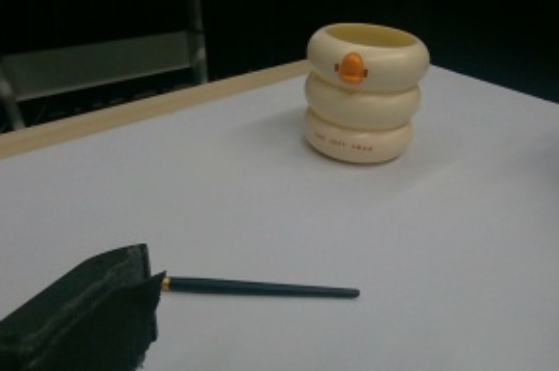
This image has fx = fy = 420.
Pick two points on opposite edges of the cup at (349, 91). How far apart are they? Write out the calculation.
True size ≈ 9.9 cm
Opposite edges: (304, 88), (420, 98)
Apparent size = √((420 − 304)² + (98 − 88)²) = 116 px
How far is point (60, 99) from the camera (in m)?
1.571
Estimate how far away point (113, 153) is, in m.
0.357
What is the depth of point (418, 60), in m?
0.332
